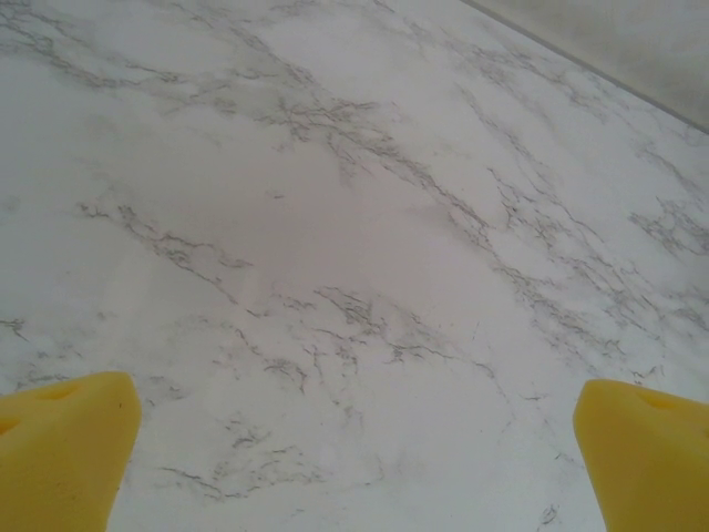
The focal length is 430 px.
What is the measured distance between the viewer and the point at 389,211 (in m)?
0.305

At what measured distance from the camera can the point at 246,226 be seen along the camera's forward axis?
0.265m

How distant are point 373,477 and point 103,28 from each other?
1.065ft

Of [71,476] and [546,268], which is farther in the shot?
[546,268]

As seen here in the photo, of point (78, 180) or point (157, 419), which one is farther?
point (78, 180)

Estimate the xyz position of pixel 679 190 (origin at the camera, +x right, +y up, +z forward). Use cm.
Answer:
(33.7, 7.7, 43.9)

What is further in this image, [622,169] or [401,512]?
[622,169]

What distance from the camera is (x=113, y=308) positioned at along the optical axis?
224mm

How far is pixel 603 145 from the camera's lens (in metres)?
0.420

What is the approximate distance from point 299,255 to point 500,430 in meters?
0.171

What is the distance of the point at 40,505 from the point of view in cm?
7.0

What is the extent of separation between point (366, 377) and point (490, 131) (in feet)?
0.788

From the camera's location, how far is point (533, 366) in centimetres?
30.3

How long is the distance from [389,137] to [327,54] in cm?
8.3

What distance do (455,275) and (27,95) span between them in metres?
0.287

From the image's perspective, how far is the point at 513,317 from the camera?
312 mm

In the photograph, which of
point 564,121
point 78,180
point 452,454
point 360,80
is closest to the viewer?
point 78,180

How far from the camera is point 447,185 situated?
33.2 centimetres

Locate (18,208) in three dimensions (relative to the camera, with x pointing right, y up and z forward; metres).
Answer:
(-0.176, 0.030, 0.225)

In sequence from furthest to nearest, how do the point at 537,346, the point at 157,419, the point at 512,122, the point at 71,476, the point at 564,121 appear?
the point at 564,121 > the point at 512,122 > the point at 537,346 > the point at 157,419 > the point at 71,476

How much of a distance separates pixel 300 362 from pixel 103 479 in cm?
16.3

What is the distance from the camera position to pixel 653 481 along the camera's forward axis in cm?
7.4

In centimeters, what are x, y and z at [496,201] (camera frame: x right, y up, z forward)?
(11.6, 5.1, 34.5)
